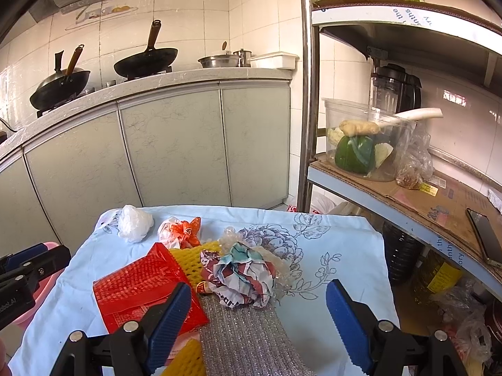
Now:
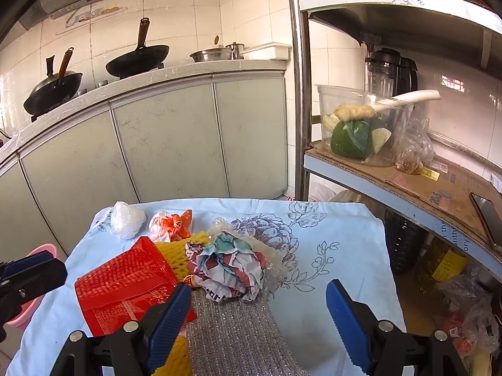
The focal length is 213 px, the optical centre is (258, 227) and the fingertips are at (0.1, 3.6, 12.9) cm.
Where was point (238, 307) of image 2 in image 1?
[248, 313]
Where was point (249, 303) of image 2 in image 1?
[259, 309]
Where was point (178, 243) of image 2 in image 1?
[191, 250]
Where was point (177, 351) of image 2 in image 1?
[192, 353]
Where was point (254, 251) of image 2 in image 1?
[265, 261]
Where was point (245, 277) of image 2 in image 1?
[258, 286]
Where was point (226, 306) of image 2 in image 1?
[237, 312]
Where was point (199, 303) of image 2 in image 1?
[211, 308]
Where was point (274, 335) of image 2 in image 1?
[283, 339]
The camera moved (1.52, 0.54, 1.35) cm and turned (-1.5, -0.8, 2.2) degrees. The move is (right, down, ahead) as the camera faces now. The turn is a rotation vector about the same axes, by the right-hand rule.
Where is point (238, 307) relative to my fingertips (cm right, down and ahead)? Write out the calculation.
In image 1: (248, 313)
Lens distortion: too large to triangulate
Depth by eye ≈ 18.2 cm
Right of the camera ≈ -1.9 cm
Down from the camera ≈ 7.3 cm
From the fingertips = (right, down, depth) - fingertips = (-1.9, 7.3, 18.2) - (0.1, 3.6, 12.9) = (-2.0, 3.7, 5.3) cm
Between the fingers? no
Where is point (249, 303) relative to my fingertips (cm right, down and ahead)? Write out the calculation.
In image 1: (259, 309)
Lens distortion: small
With the camera's turn undone = (259, 309) rotated by (1.5, 0.8, -2.2) degrees = (265, 303)
Shift in x = 265 - 249 = 16 px
Pixels from centre = 265 - 258 = 7 px
Depth = (focal length · move right - pixels from centre · move ahead) / shift = (213 · 1.52 - 7 · 1.35) / 16 = (323.76 - 9.45) / 16 = 314.31 / 16 = 19.6 cm
Right of the camera ≈ -0.9 cm
Down from the camera ≈ 7.4 cm
From the fingertips = (right, down, depth) - fingertips = (-0.9, 7.4, 19.6) - (0.1, 3.6, 12.9) = (-1.0, 3.8, 6.7) cm
Between the fingers? no
